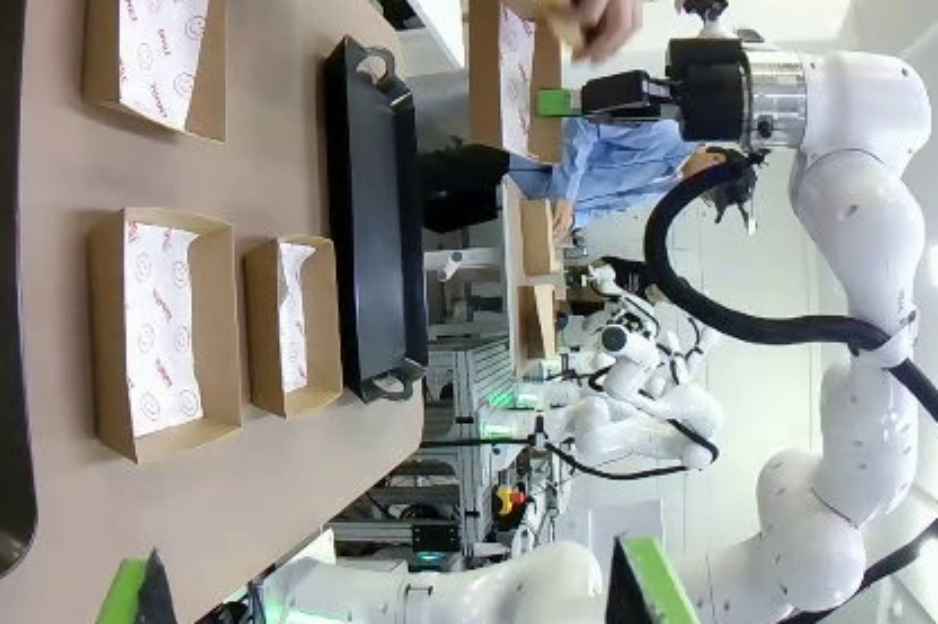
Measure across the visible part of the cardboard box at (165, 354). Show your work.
True span: about 15.8 cm
Endpoints: (160, 211), (170, 454)
Apparent span = sqrt((170 - 160)^2 + (454 - 211)^2) = 243 px
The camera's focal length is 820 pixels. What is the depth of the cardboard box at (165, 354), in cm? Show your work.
Distance from the camera = focal length * true span / apparent span = 820 * 15.8 / 243 = 53.3 cm
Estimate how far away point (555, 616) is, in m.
0.914
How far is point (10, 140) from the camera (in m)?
0.348
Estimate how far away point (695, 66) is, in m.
0.645
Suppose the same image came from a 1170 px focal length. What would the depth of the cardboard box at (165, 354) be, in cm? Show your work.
Distance from the camera = focal length * true span / apparent span = 1170 * 15.8 / 243 = 76.1 cm
